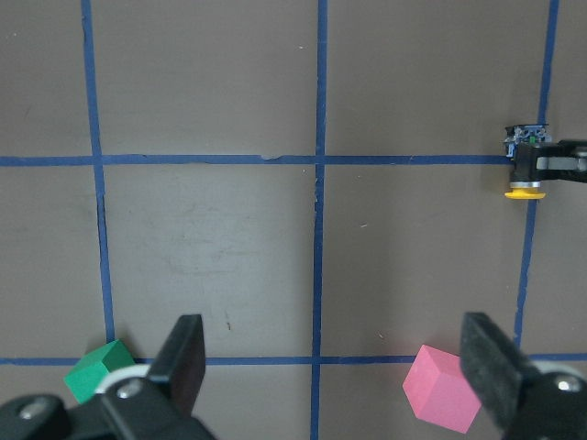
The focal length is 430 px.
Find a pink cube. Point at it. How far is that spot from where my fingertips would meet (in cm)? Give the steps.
Where the fingertips would meet: pixel (331, 322), depth ≈ 15.9 cm
Pink cube: pixel (441, 396), depth ≈ 44.9 cm
Forward = object depth - fingertip depth = 44.9 - 15.9 = 29.0 cm
Right of the fingertips ≈ 13.6 cm
Down from the fingertips ≈ 14.8 cm
Total distance = √(forward² + right² + down²) = √(29.0² + 13.6² + 14.8²) = 35.3 cm
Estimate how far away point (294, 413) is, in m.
0.52
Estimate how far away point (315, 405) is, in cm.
52.1
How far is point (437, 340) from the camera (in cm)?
50.8
